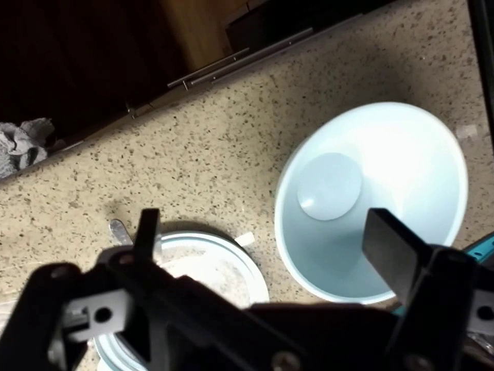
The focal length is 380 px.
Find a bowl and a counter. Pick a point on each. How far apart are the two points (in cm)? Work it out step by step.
Bowl: pixel (326, 252), depth ~ 39.2 cm
Counter: pixel (197, 170), depth ~ 37.7 cm
Difference in the image plane ~ 15.9 cm
Depth difference = 39.2 - 37.7 = 1.5 cm
Total distance = sqrt(difference in the image plane**2 + depth difference**2) = sqrt(15.9**2 + 1.5**2) = 16.0 cm
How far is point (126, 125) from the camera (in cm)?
35.7
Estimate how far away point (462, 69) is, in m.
0.402
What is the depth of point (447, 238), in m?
0.353
